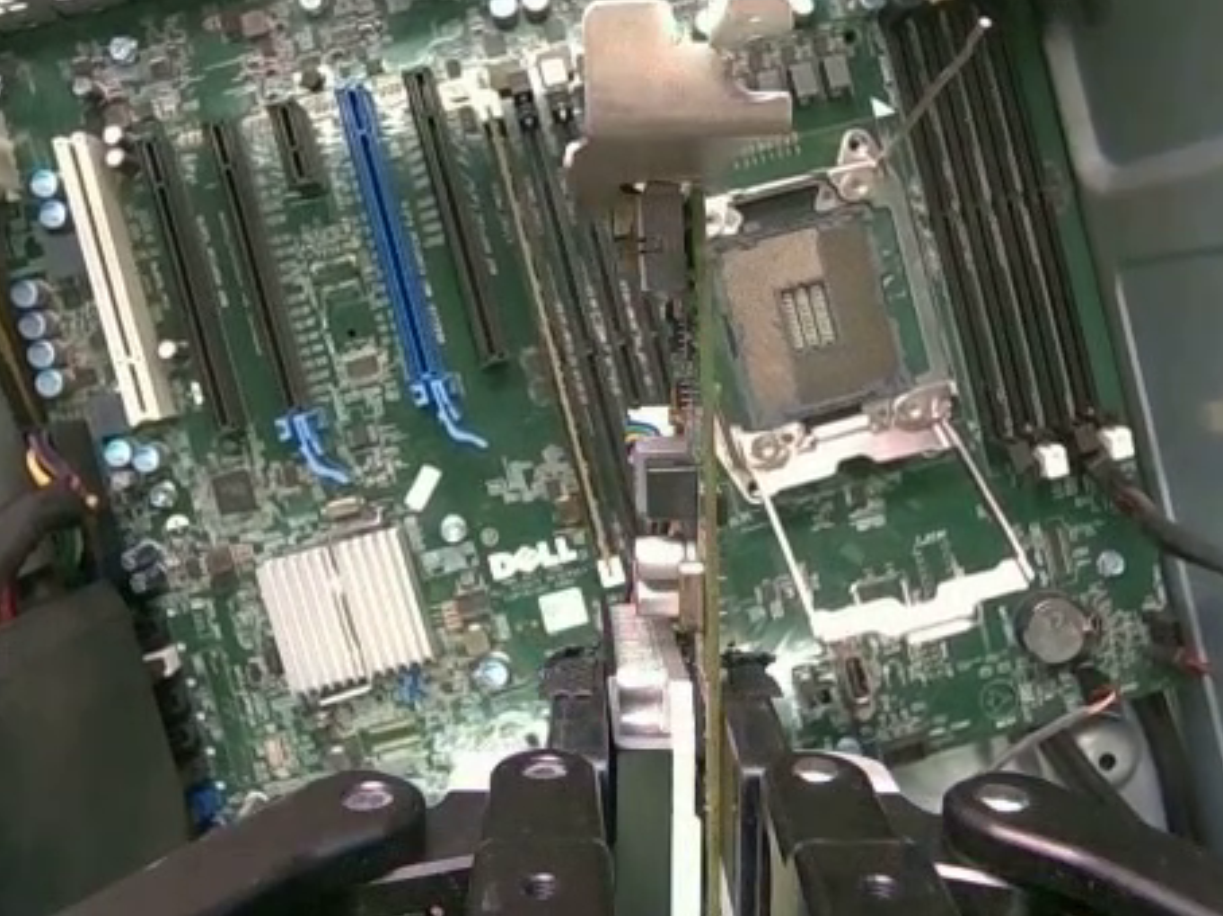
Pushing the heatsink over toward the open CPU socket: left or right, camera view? right
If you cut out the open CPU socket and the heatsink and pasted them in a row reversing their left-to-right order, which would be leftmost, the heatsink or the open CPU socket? the open CPU socket
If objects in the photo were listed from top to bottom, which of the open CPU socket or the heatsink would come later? the heatsink
